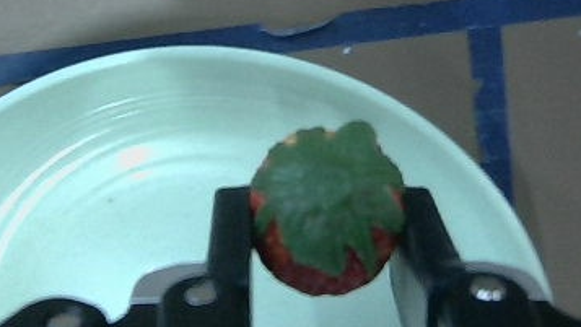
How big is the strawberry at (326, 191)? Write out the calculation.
True span ≈ 3.1 cm
Edge pixels: (320, 127), (336, 294)
Apparent span = √((336 − 320)² + (294 − 127)²) = 168 px
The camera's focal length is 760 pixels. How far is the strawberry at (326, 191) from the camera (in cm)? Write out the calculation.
Distance = focal length × true span ÷ apparent span = 760 × 3.1 ÷ 168 = 14.0 cm
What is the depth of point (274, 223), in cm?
13.9
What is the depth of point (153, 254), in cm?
22.5
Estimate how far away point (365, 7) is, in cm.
21.6
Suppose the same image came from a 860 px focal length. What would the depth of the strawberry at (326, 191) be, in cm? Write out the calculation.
Distance = focal length × true span ÷ apparent span = 860 × 3.1 ÷ 168 = 15.9 cm
